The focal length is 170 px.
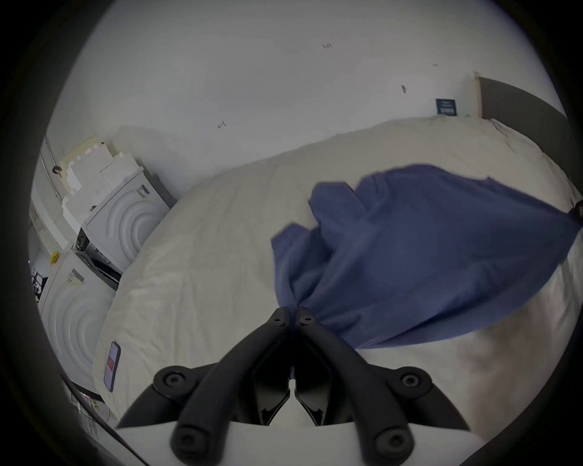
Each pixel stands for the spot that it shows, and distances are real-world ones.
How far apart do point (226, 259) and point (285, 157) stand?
20.98 inches

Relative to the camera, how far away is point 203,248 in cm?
39.6

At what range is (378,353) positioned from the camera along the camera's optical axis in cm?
14.2

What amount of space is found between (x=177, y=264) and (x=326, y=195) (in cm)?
40.7

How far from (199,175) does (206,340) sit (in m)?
1.017

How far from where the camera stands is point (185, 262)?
38.2cm

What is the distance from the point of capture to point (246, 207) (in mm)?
466

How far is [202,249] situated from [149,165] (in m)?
1.042

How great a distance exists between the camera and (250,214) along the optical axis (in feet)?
1.406

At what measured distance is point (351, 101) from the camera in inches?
25.38

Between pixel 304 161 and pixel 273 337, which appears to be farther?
pixel 304 161

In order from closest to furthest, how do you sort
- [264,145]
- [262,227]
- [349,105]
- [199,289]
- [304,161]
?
[199,289] → [262,227] → [304,161] → [349,105] → [264,145]

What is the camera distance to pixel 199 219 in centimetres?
53.3

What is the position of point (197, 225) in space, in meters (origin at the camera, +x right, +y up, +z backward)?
(-0.307, 0.025, -0.504)

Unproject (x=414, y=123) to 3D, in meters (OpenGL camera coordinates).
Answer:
(0.567, 0.508, -0.554)

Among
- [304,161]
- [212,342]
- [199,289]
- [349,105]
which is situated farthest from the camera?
[349,105]

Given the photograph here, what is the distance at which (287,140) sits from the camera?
0.812 m

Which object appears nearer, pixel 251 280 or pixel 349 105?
pixel 251 280

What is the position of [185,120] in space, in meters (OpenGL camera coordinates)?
(-0.592, 0.632, -0.704)

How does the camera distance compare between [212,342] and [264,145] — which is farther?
[264,145]

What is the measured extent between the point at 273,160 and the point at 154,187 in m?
0.940

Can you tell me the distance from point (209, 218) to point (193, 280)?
23.9 cm

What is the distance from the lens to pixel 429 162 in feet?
1.079
